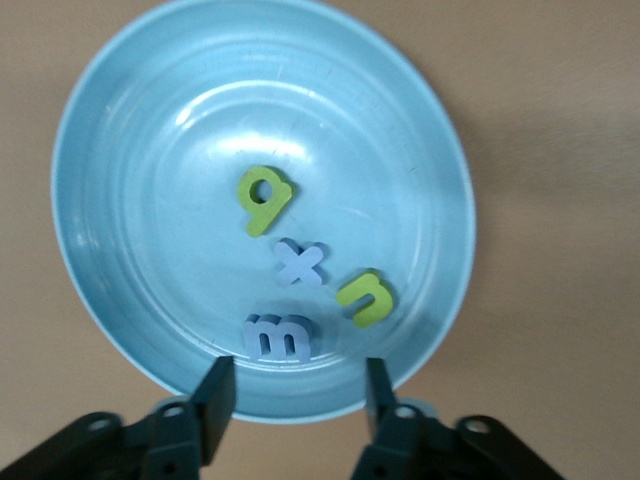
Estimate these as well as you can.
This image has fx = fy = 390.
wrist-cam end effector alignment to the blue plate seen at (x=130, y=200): Left 3.5 in / up 3.2 in.
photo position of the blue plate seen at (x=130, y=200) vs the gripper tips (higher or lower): Higher.
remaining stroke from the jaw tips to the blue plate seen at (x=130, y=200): 1.7 in.
